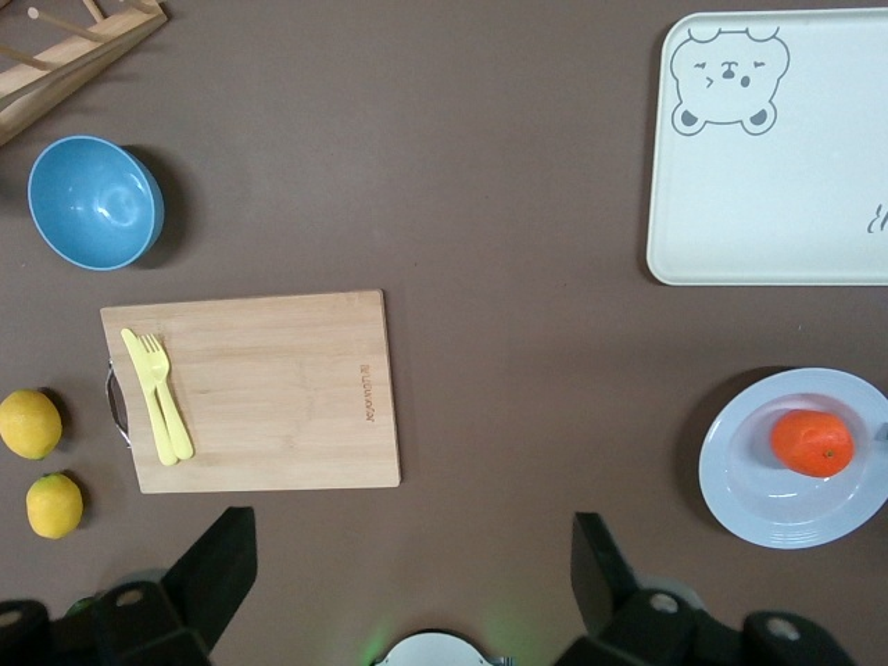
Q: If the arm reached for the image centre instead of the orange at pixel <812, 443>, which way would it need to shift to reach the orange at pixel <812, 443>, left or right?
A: right
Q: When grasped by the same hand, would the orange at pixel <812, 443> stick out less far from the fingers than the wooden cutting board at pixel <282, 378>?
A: yes
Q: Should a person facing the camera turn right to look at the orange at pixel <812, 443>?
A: no
